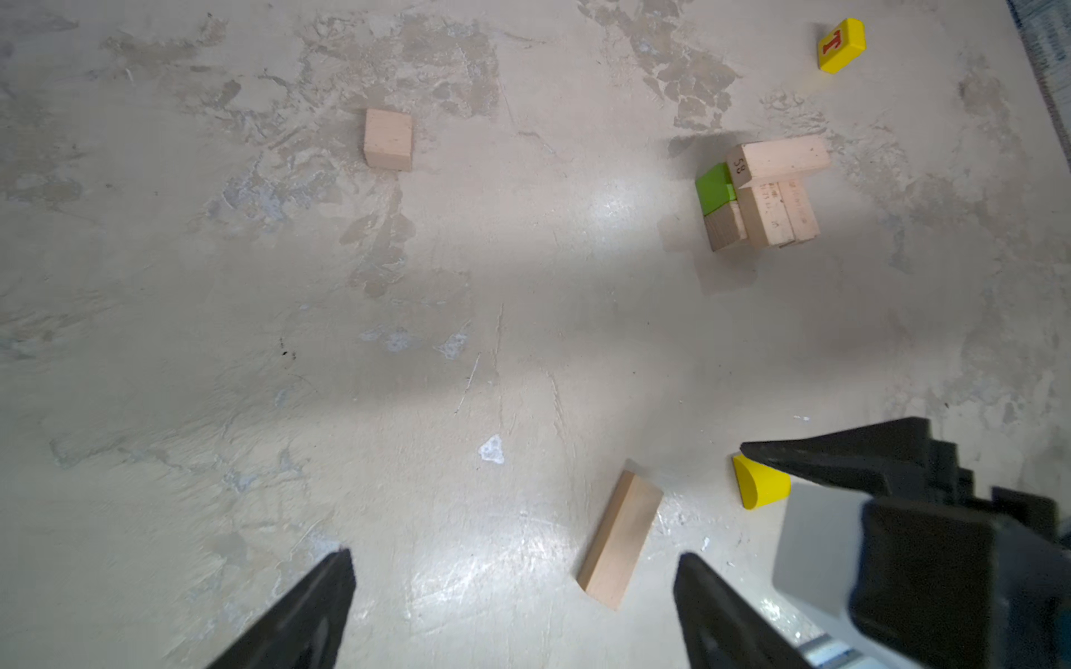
> Suppose the yellow lettered block at (840,45) slid a tiny bit left within the picture. Would its on-screen distance from the tan cube at (388,138) grow?
no
> Suppose an object were set at the exact midpoint of the yellow lettered block at (840,45) and the tan cube at (388,138). Would it show up right of the yellow lettered block at (840,45) in the image?
no
> Is the pixel column number of the lime-green brick at (714,185) higher than that of the image's centre column?
yes
